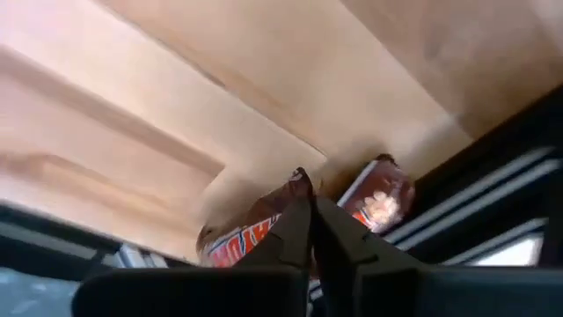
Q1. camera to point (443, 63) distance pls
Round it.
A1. 0.11 m

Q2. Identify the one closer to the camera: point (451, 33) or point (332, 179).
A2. Point (451, 33)

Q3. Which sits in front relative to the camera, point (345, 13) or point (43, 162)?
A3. Point (345, 13)

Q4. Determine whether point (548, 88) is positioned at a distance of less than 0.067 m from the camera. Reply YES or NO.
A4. NO

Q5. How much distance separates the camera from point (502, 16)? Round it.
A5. 0.10 m

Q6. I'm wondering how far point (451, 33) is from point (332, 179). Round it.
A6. 0.08 m

